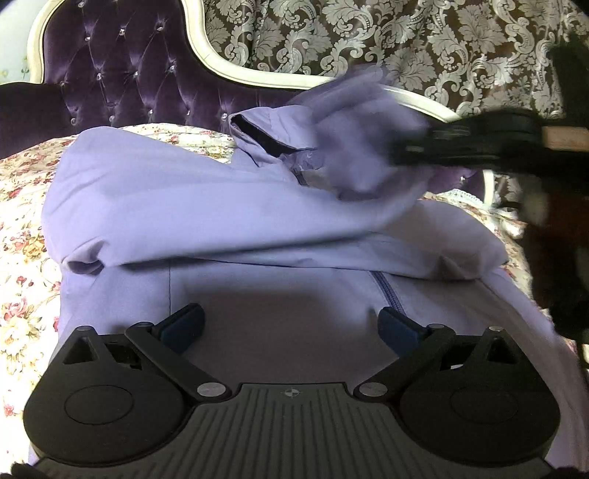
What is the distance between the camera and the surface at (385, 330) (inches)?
About 4.7 inches.
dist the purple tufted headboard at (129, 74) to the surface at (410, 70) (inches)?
About 24.8 inches.
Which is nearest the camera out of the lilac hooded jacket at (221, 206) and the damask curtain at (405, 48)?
The lilac hooded jacket.
